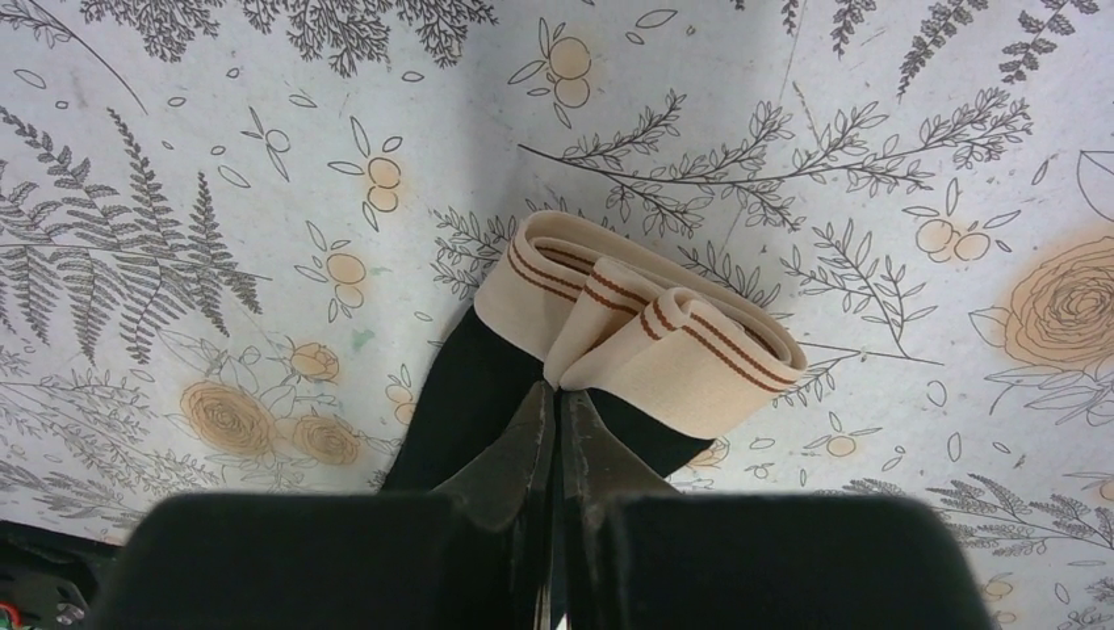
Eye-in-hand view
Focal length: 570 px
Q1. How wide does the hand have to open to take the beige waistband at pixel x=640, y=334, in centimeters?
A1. ~3.9 cm

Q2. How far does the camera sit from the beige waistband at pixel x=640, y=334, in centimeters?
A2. ~13.4 cm

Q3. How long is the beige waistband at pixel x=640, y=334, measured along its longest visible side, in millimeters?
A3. ~82 mm

